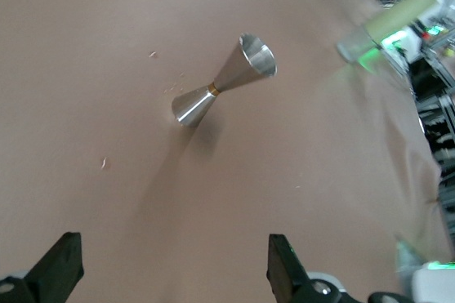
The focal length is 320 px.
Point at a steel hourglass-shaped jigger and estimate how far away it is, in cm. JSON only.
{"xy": [224, 79], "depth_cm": 31.4}
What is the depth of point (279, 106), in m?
0.51
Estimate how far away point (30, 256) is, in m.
0.21
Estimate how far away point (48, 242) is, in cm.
22.0
